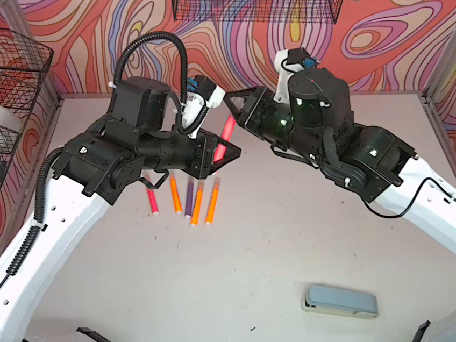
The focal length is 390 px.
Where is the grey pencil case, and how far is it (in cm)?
(337, 300), 79.9 cm
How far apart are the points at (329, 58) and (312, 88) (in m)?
0.781
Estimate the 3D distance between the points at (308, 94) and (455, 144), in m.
0.931
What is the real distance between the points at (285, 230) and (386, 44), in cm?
63.4
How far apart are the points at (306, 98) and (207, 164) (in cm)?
20.0
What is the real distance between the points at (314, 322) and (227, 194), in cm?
35.7
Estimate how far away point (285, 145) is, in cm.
55.0
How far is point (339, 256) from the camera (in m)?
0.905
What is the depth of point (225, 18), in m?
1.094
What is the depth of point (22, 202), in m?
1.037
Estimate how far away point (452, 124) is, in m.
1.202
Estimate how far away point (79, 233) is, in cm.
45.2
